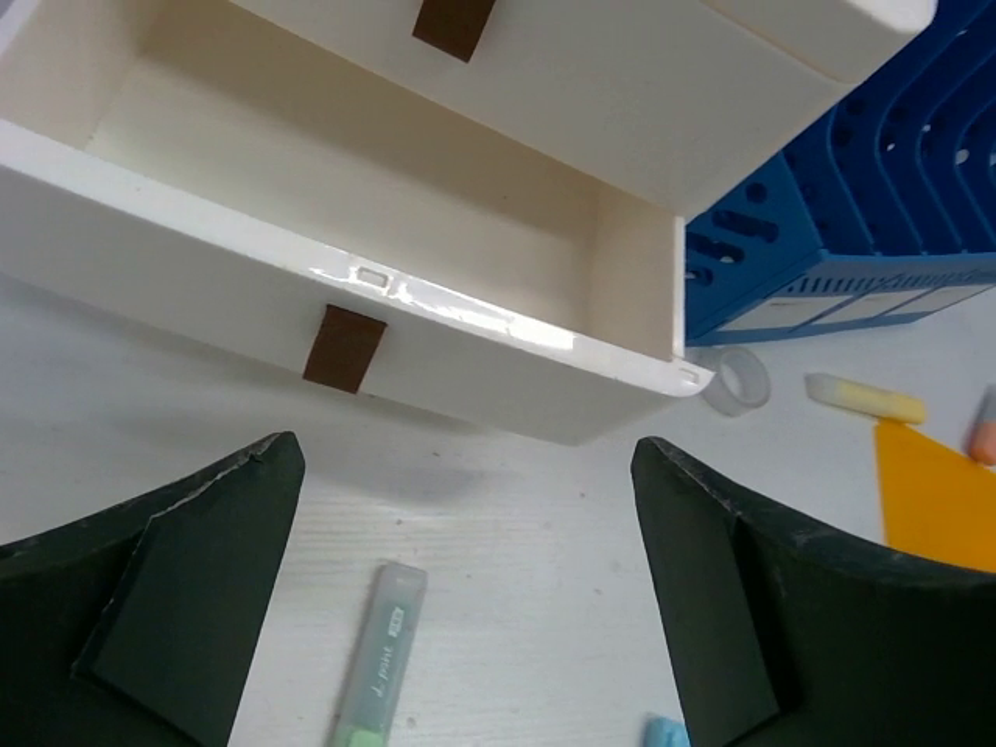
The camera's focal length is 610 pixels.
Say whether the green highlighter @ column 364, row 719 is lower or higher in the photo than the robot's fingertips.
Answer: lower
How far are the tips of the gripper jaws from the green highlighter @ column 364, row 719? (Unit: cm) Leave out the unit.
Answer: 18.3
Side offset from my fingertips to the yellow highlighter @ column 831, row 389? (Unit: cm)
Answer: right by 28.0
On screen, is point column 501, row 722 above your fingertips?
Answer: no
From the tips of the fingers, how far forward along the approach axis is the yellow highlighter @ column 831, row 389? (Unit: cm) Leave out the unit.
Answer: 22.1
